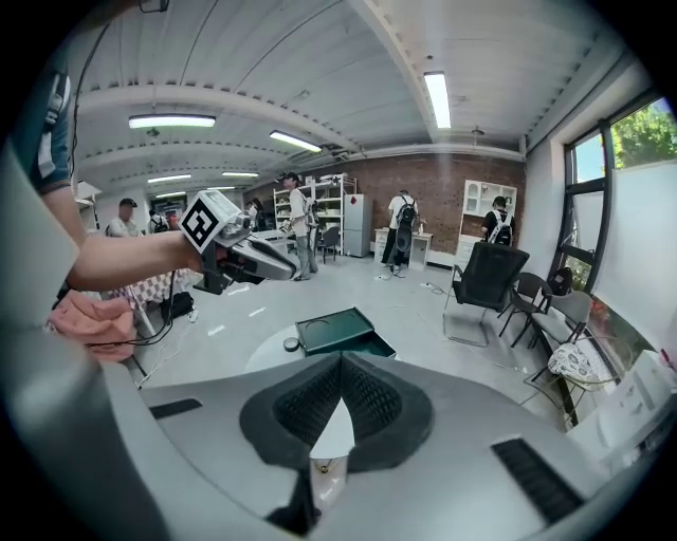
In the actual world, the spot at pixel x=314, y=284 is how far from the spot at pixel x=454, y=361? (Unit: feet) 7.2 feet
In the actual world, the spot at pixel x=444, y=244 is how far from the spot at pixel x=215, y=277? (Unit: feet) 13.7 feet
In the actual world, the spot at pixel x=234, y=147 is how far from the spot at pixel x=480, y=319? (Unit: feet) 20.3 feet
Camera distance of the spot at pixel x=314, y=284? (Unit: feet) 8.8 feet
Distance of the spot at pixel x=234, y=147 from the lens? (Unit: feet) 10.2 feet
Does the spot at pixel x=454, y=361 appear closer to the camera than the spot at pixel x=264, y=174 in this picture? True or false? true
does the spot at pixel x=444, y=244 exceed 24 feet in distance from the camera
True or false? false
